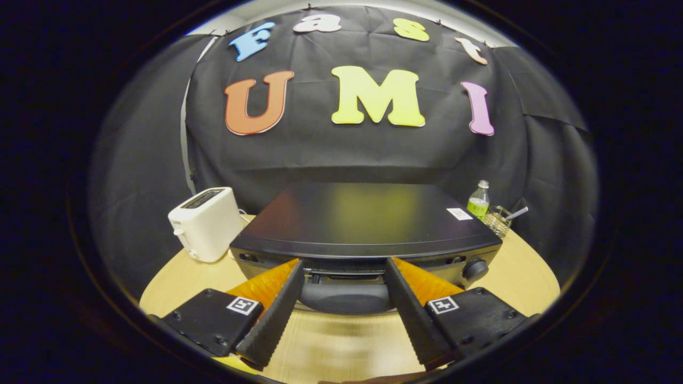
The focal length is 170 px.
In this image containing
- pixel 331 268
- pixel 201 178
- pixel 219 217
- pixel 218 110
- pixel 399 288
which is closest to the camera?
pixel 399 288

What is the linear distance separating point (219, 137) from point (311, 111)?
40.3 cm

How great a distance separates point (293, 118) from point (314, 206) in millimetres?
455

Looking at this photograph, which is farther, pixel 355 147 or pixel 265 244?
pixel 355 147

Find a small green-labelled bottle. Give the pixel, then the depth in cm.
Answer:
(478,201), 34.4 cm

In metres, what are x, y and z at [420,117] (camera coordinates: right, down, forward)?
(0.275, -0.327, 0.531)

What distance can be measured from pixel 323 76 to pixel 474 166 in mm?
740

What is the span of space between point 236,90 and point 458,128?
929 mm

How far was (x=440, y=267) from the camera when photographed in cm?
15.0

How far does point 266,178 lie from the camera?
0.582 metres

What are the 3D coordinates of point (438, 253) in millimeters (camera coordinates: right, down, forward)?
(91, 67, 143)

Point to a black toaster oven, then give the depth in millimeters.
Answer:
[367,218], 214 millimeters

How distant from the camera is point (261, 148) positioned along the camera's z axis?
551 millimetres

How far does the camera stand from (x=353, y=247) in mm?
160

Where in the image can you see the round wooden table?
(330,341)

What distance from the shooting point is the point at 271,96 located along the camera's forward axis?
49.6 centimetres

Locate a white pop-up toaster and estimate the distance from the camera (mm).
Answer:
[205, 223], 293 mm

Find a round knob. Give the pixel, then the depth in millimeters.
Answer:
(474,268), 145 millimeters

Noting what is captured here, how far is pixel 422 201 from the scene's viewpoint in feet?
0.865

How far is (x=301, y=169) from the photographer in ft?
1.897

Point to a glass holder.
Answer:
[499,220]

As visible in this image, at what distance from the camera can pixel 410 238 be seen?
0.561ft

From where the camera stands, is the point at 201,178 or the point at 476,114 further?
the point at 201,178
